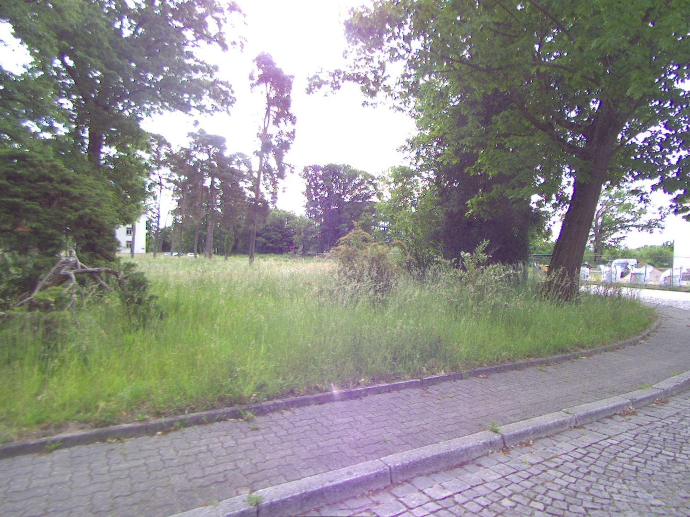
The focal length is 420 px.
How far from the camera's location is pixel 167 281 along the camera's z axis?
1005 centimetres

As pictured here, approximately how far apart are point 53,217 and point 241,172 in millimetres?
59922

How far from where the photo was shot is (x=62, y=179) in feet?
31.0

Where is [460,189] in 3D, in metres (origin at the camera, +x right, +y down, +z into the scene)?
(4.47, -2.55, 16.53)

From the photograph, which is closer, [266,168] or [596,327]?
[596,327]

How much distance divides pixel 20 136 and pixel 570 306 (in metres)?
14.7

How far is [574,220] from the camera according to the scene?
11451 millimetres

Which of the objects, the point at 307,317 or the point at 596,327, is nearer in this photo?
the point at 307,317

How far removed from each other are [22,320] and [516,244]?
1531 cm

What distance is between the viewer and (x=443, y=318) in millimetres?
6850

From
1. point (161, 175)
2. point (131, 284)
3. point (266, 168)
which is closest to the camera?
point (131, 284)

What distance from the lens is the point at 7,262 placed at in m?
8.07

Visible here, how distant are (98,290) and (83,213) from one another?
5.52 feet

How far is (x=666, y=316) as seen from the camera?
37.9ft

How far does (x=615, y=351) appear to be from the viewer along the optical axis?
22.5 feet

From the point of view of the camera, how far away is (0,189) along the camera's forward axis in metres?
8.54

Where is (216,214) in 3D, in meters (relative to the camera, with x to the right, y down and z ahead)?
(-18.53, -6.07, 60.68)

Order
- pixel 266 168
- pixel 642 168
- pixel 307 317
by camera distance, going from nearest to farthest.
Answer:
pixel 307 317 → pixel 642 168 → pixel 266 168

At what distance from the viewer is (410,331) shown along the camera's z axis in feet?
20.3

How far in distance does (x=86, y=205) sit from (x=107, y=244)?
46.4 inches

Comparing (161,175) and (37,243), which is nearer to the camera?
(37,243)

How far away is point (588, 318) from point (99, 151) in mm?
34411

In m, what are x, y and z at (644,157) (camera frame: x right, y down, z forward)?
(6.93, -2.25, 10.06)
